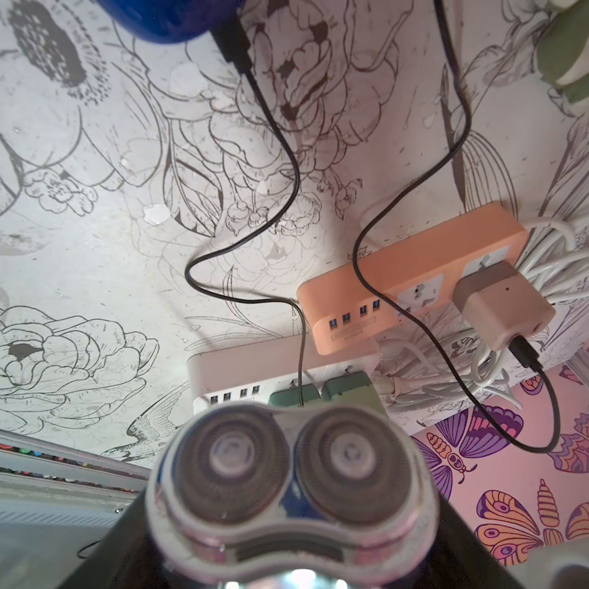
**Can I get the width of the beige adapter at 499,301? Reply in plain English.**
Just about 46 mm.

